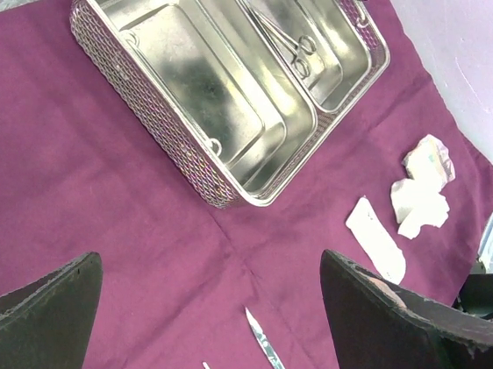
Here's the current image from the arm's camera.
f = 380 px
sideways alignment to the shiny two-compartment steel tray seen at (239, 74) (inches; count right as positive) ... 1.3
end effector to the shiny two-compartment steel tray axial (inches) ... 12.6
